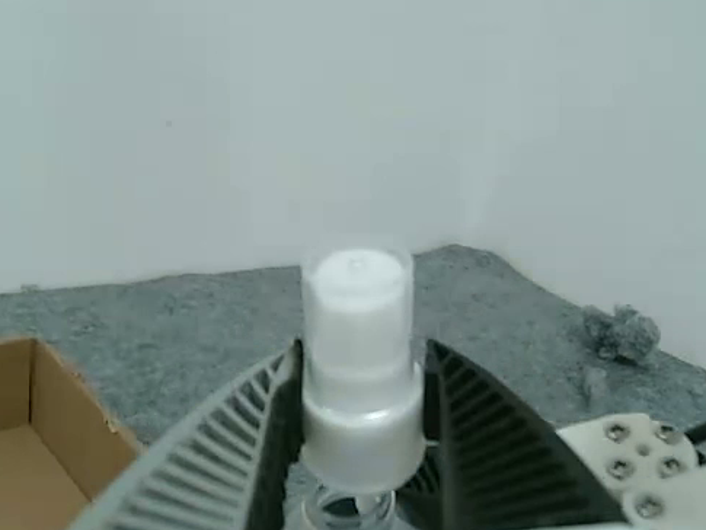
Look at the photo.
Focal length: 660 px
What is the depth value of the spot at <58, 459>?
35.6 cm.
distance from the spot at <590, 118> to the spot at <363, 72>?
25.9 cm.
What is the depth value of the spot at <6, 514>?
31.6 cm.
